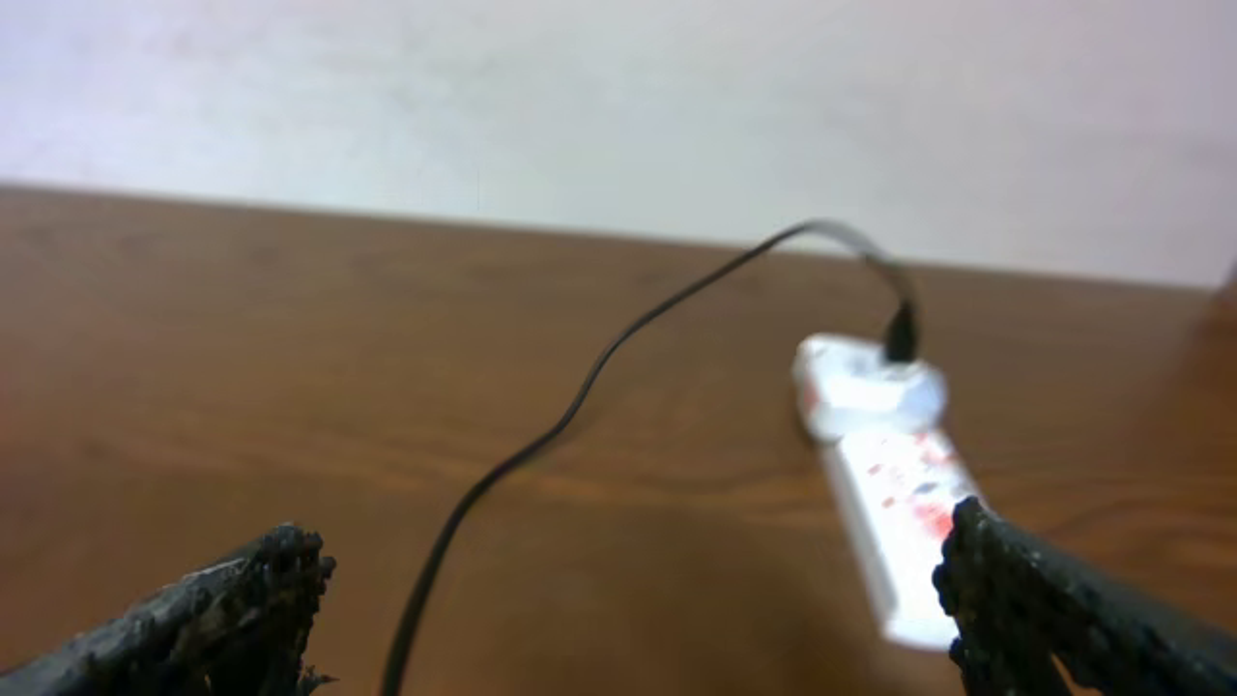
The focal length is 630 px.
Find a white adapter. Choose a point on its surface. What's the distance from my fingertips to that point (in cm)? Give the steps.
Where the fingertips would meet: pixel (611, 575), depth: about 9.5 cm
White adapter: pixel (870, 399), depth: about 32.5 cm
Ahead = object depth - fingertip depth = 32.5 - 9.5 = 23.0 cm
Right of the fingertips: about 13.4 cm
Down from the fingertips: about -0.7 cm
Distance = sqrt(ahead^2 + right^2 + down^2) = sqrt(23.0^2 + 13.4^2 + (-0.7)^2) = 26.6 cm
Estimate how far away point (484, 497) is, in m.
0.318
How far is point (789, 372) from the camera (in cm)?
43.0
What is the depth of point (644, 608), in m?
0.271
